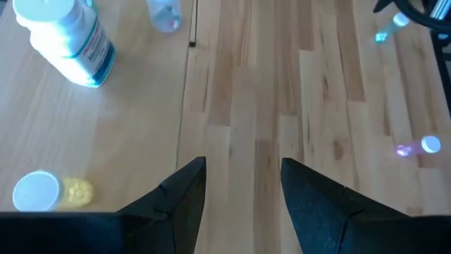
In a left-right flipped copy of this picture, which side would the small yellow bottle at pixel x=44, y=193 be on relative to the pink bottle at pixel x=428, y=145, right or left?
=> right
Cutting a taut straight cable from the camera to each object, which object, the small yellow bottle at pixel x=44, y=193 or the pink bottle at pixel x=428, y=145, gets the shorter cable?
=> the small yellow bottle
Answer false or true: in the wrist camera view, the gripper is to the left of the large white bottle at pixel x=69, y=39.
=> false
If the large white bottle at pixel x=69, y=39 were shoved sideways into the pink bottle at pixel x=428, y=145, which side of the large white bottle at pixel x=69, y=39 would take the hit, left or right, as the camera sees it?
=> right
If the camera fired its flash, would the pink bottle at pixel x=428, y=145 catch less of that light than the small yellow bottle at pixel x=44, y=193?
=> yes
